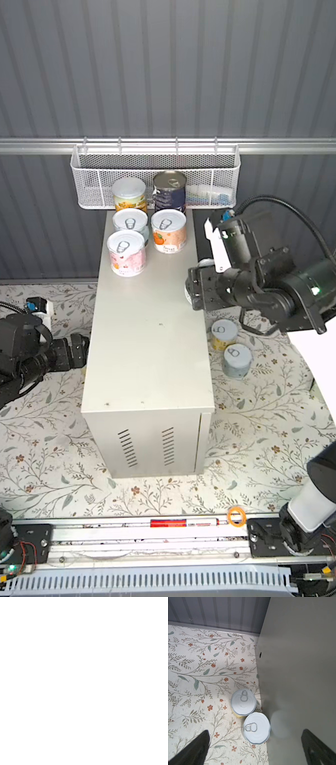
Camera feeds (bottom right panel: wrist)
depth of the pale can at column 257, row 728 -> 253 millimeters
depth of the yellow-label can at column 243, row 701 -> 274 millimeters
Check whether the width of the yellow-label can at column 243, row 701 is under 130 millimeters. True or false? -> True
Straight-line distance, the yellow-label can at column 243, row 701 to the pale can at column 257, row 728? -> 77 millimeters
